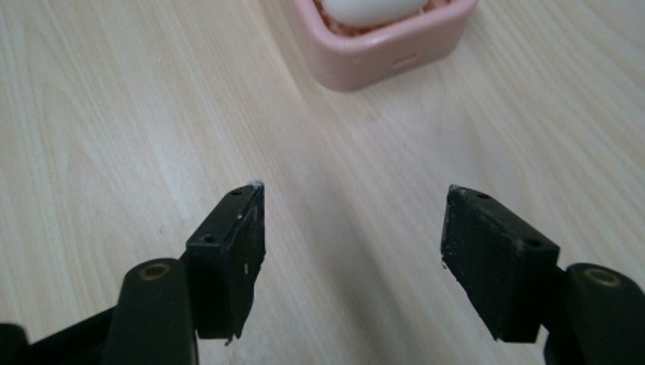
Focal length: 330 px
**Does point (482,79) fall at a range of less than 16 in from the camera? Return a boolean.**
true

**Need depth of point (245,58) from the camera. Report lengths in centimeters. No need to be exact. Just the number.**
18

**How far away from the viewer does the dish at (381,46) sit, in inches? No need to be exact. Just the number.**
6

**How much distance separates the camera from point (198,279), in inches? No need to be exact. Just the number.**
3

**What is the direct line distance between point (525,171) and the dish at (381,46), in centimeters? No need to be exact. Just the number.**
9

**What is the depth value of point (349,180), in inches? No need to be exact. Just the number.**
6

